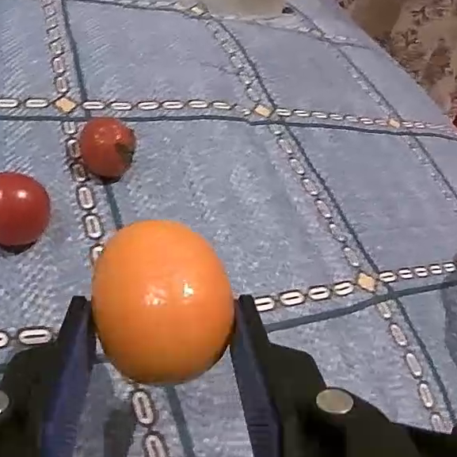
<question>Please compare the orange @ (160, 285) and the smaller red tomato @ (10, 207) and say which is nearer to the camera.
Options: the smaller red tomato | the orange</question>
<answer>the orange</answer>
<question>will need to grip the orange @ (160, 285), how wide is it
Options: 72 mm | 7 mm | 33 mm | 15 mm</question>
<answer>33 mm</answer>
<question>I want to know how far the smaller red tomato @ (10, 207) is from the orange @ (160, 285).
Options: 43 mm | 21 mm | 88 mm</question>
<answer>88 mm</answer>
